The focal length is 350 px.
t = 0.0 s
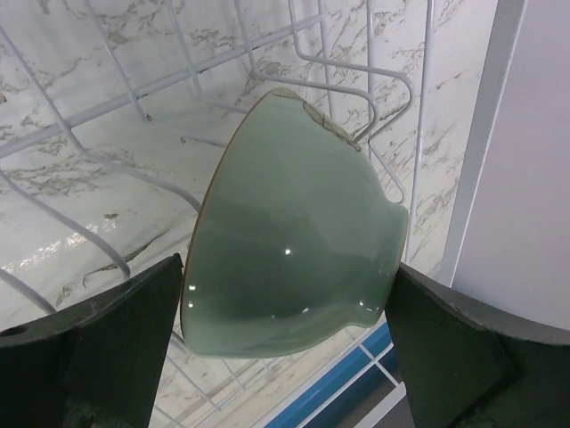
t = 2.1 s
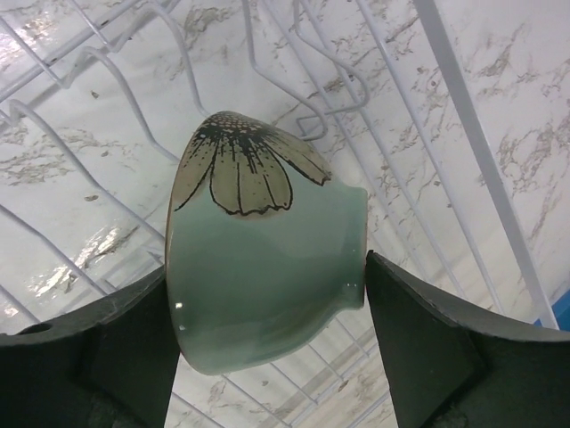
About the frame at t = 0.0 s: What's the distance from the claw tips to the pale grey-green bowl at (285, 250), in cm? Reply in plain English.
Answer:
Looks like 4.0 cm.
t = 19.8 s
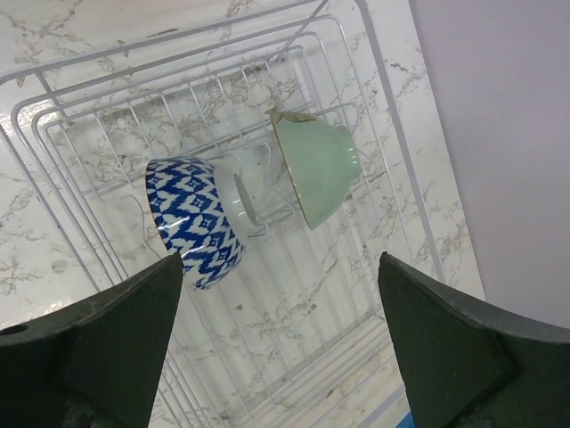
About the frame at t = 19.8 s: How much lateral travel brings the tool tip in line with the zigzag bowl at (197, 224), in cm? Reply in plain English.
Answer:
Close to 5.8 cm left.
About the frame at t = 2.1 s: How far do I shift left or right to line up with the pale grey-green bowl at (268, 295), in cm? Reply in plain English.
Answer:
0.3 cm left or so.
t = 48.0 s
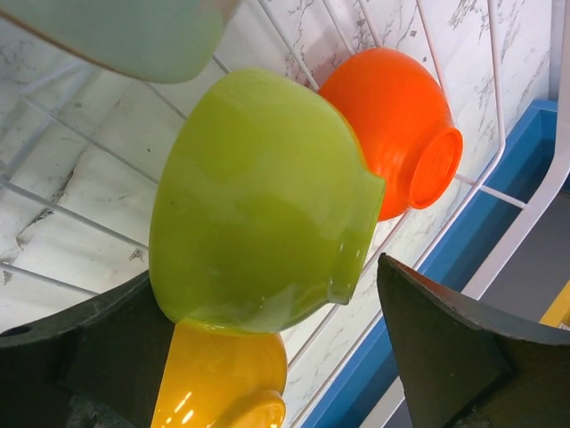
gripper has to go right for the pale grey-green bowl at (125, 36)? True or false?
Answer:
false
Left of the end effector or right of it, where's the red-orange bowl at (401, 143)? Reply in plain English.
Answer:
right
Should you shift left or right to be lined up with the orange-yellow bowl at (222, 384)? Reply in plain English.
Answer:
Hmm, left.
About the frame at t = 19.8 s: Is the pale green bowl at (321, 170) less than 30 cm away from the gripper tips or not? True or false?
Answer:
true
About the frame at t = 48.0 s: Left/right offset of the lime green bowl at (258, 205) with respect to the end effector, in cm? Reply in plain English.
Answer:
Should be 0.5 cm left.
